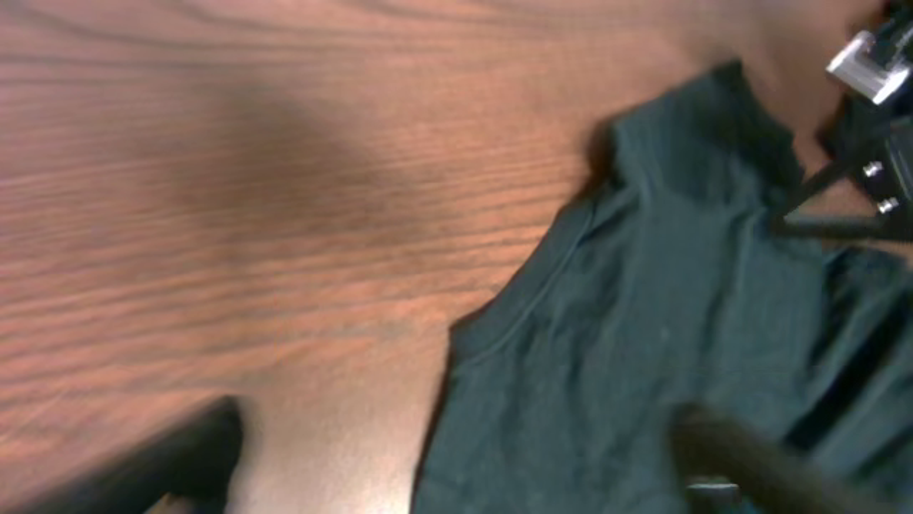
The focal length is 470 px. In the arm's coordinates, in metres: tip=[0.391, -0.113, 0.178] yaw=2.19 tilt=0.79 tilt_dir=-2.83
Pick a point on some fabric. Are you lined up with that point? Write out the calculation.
Fabric: at (664, 309)
Spot straight below the gripper: (362, 404)
Gap right in the image ~ 0.213 m
Gap up in the image ~ 0.067 m
Image right, in the arm's axes = (cos(yaw), sin(yaw)) = (cos(2.19), sin(2.19)) = (-0.580, 0.814)
Image up, in the arm's axes = (-sin(yaw), cos(yaw)) = (-0.814, -0.580)
Move = gap right * image right + gap up * image up = 0.213 * (-0.580, 0.814) + 0.067 * (-0.814, -0.580) = (-0.178, 0.135) m
Goal = tip + move = (0.391, -0.113) + (-0.178, 0.135) = (0.213, 0.022) m
Length of the move = sqrt((-0.178)**2 + 0.135**2) = 0.223 m
Lined up (within 0.02 m)? 0.223 >= 0.02, so no
